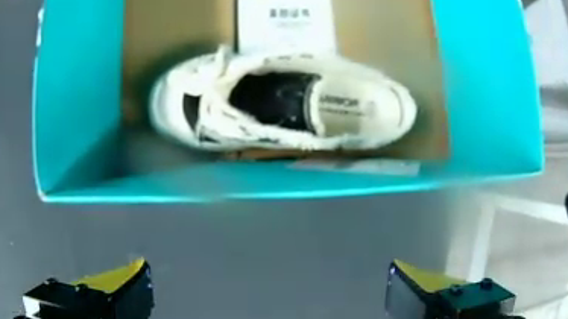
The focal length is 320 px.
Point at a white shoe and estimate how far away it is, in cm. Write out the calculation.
Location: (219, 102)
Endpoints: (284, 55), (284, 148)
Size in the image = 148 − 55 = 93 px
Actual size ≈ 7.8 cm
Depth = focal length × actual size / size in the image = 320 × 7.8 / 93 = 26.8 cm
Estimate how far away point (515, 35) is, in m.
0.204
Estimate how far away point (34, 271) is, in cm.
34.7
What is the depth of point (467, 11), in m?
0.269
